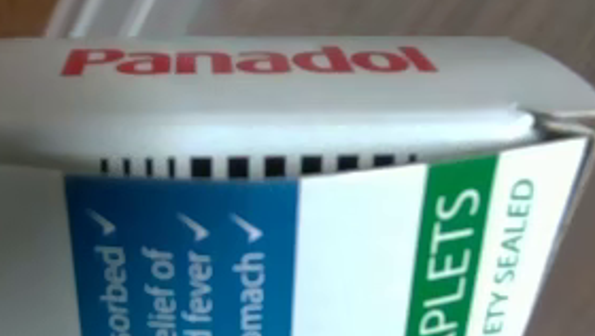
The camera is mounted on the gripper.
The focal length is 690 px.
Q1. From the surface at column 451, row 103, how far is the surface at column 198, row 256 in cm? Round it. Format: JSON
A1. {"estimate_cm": 2}

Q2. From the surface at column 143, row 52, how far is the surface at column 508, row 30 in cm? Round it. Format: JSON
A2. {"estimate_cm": 17}

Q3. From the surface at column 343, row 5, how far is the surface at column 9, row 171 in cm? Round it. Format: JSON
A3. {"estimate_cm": 18}

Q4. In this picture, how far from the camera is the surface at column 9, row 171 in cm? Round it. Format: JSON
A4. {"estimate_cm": 4}

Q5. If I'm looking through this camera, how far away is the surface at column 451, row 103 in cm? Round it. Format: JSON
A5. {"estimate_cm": 5}

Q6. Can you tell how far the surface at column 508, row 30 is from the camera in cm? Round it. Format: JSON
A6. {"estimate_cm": 21}

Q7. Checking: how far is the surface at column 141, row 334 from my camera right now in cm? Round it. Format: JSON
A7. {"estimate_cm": 5}

